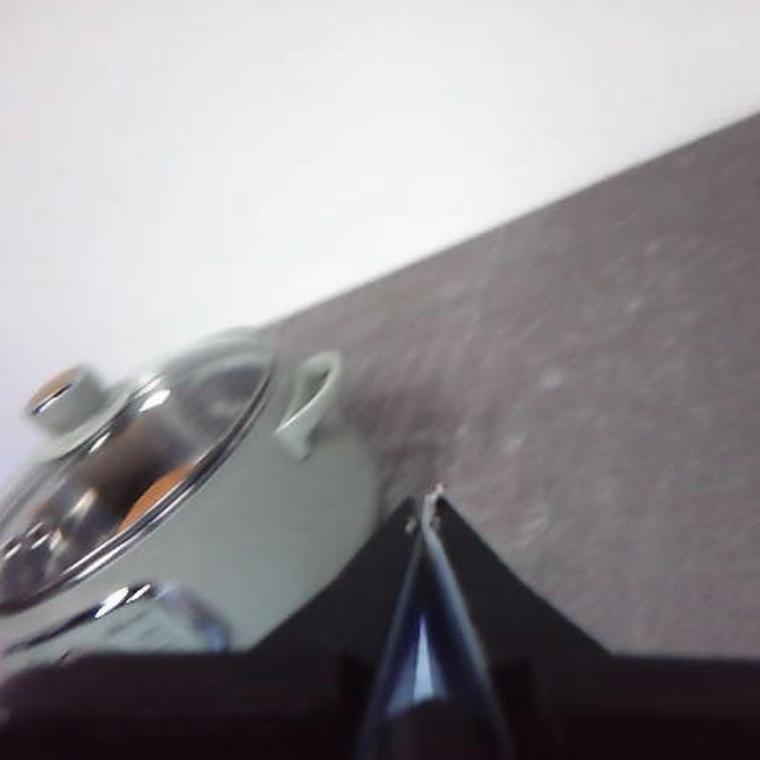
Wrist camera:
Does reaching the steamer near column 205, row 524 mean moving the hand left or right?
[A] left
[B] right
A
Along the gripper frame's vertical axis, how far is the steamer near column 205, row 524 from where the gripper points?
[A] up 12.9 centimeters
[B] down 12.9 centimeters
B
What's the depth of the steamer near column 205, row 524 in this frame?
[A] 77.3 centimeters
[B] 36.4 centimeters
B
